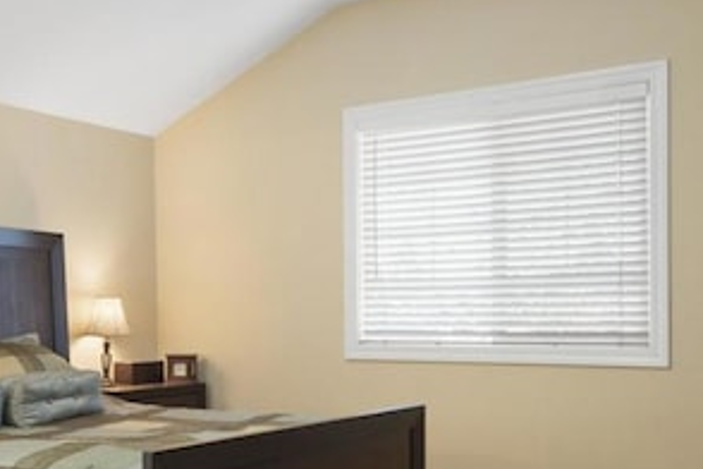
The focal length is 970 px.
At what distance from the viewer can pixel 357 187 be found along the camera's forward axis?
519cm

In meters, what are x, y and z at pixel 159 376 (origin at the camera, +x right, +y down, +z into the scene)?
(-1.09, 0.81, 5.39)

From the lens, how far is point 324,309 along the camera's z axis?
5.25 meters

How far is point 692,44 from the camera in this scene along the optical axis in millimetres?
4340

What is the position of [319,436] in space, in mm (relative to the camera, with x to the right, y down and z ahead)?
(-110, 688, 3234)

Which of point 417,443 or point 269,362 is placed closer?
point 417,443

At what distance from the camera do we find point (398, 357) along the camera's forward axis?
5.00 metres

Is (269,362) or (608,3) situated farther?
(269,362)

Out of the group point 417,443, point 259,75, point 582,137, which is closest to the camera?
point 417,443

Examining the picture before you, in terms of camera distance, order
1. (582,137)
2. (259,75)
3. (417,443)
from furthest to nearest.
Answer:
(259,75), (582,137), (417,443)

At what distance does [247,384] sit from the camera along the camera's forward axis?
17.9 feet

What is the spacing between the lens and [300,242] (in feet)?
17.5

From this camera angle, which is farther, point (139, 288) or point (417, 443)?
point (139, 288)

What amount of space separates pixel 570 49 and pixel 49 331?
9.60 feet

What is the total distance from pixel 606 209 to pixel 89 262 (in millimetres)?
2771

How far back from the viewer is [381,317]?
201 inches

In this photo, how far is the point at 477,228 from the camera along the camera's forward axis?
4860 mm

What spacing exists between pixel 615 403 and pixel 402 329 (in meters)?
1.16

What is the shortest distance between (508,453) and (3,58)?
306cm

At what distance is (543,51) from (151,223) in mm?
2505

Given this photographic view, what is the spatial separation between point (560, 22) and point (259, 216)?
1.91 m

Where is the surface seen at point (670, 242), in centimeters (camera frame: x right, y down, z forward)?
(139, 5, 432)

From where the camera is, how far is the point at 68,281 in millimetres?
5221
